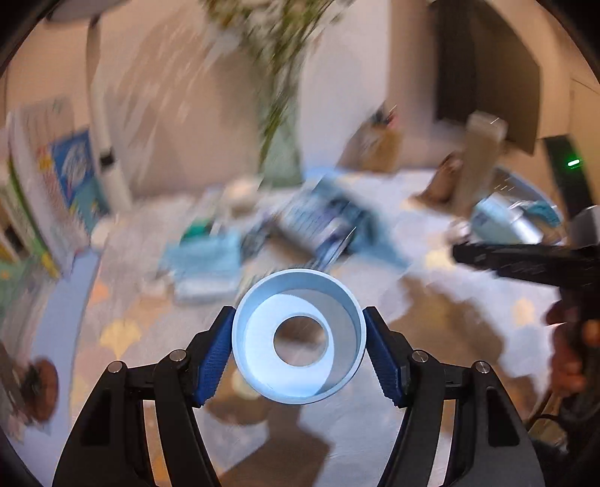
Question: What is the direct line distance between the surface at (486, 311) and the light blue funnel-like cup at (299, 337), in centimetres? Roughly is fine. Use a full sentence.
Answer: The distance of the surface at (486, 311) from the light blue funnel-like cup at (299, 337) is about 21 centimetres.

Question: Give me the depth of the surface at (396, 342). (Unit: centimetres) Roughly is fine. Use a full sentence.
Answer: The surface at (396, 342) sits 8 centimetres from the camera.

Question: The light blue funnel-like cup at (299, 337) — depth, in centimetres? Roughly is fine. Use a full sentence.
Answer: From the lens, the light blue funnel-like cup at (299, 337) is about 18 centimetres away.

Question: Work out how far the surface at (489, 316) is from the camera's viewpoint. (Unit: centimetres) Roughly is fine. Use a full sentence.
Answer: The surface at (489, 316) has a depth from the camera of 18 centimetres.

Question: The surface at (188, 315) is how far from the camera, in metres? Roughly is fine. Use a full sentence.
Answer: The range from the camera to the surface at (188, 315) is 0.20 metres.

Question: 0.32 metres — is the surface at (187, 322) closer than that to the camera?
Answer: yes

